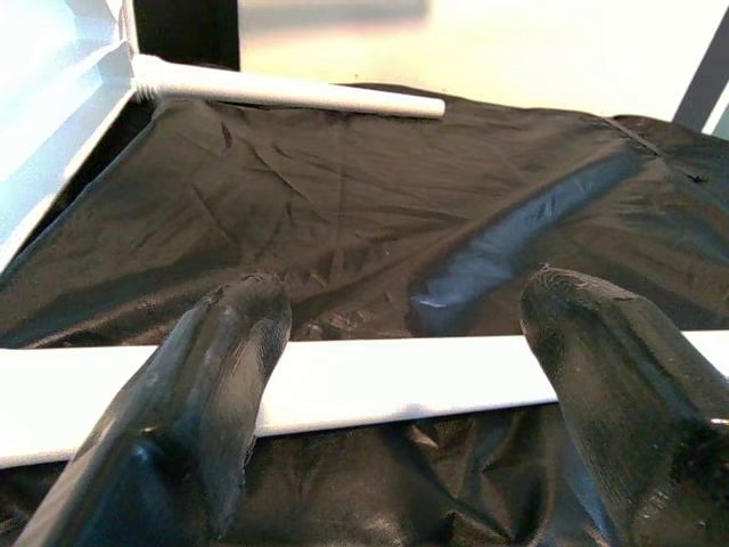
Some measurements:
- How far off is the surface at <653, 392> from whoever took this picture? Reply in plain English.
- Somewhere near 6.4cm.
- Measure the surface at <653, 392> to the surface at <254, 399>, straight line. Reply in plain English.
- ~6.3cm
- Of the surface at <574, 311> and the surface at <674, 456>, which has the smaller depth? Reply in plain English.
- The surface at <674, 456> is nearer the lens.
